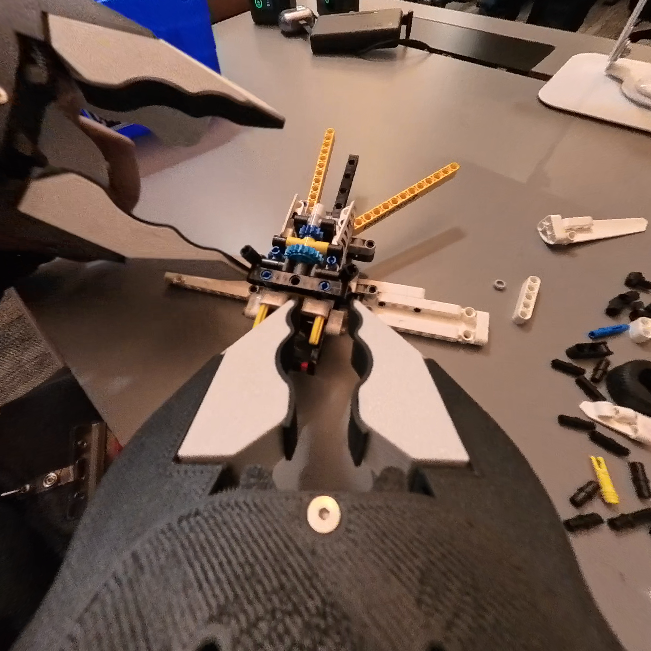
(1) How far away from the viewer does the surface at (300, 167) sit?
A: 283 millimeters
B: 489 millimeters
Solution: A
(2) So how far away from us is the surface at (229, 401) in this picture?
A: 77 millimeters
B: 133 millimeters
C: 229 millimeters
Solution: A
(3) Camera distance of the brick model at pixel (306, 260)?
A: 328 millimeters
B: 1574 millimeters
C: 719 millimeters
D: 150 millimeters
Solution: D
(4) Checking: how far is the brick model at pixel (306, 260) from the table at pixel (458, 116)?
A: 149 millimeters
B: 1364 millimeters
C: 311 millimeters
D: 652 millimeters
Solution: C
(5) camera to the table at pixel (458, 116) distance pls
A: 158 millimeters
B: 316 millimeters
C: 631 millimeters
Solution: B
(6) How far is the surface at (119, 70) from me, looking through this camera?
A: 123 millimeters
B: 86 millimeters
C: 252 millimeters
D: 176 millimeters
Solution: A
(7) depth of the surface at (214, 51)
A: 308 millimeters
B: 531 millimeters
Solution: A
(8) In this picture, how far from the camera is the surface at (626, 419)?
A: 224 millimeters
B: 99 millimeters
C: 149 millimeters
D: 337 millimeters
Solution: C
